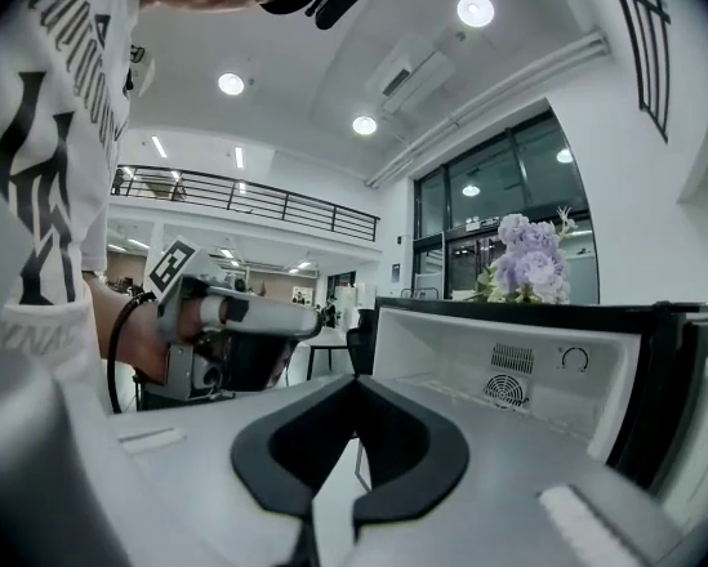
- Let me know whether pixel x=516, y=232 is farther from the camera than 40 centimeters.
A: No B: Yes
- A
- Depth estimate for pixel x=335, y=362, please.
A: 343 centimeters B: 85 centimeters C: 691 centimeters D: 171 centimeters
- A
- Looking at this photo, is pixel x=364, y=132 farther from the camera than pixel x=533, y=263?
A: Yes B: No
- A
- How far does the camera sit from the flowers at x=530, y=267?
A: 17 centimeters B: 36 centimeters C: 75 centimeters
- A
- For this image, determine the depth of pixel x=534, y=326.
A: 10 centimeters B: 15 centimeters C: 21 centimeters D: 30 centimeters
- B
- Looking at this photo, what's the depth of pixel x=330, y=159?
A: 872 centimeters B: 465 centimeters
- B
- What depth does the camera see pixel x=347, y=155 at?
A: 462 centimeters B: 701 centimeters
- A
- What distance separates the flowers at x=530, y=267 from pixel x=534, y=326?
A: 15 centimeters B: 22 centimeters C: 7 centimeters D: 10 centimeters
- C
